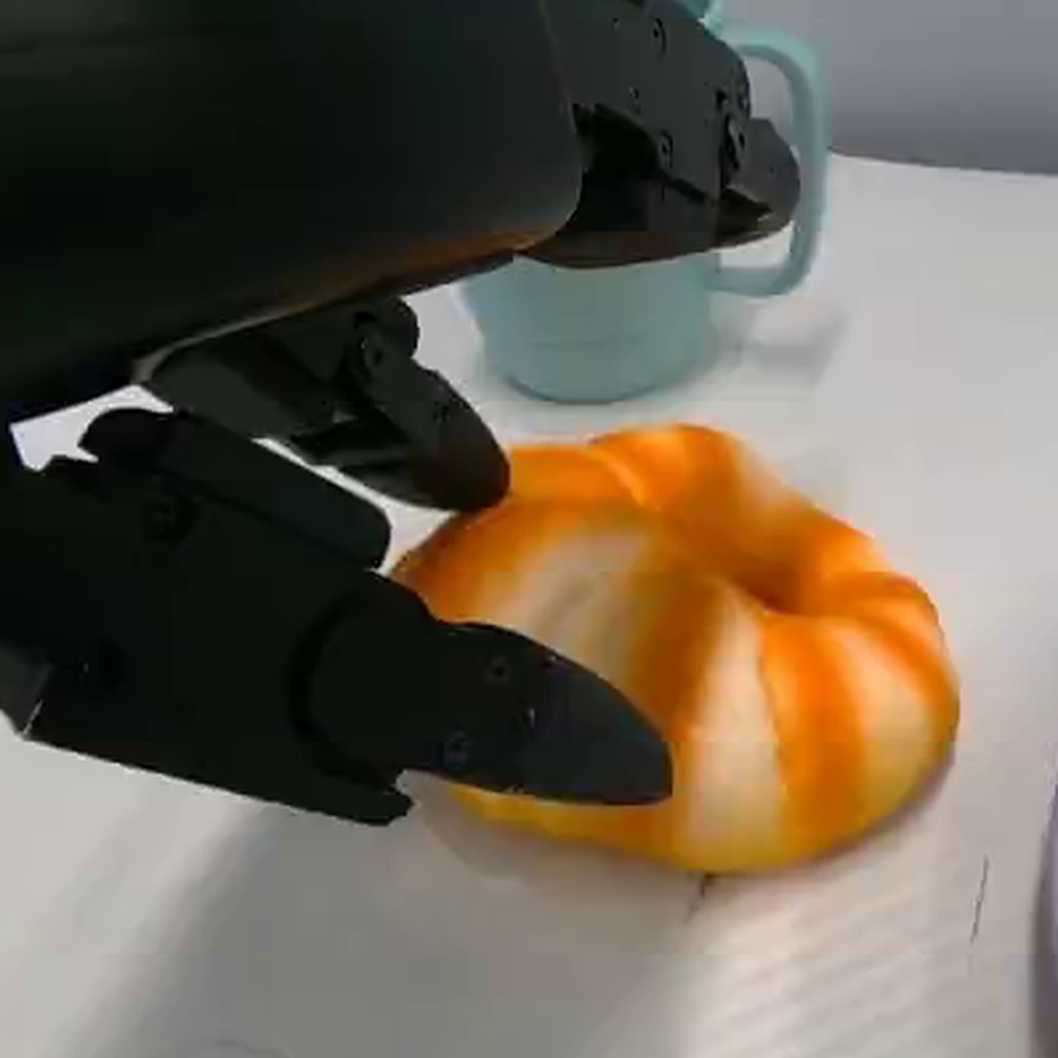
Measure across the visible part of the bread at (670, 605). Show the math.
Real span: about 8.4 cm
Opposite edges: (624, 431), (742, 873)
Span in pixels = sqrt((742 - 624)^2 + (873 - 431)^2) = 457 px
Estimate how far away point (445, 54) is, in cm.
7.4
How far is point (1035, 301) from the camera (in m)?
0.325
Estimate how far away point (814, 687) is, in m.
0.172
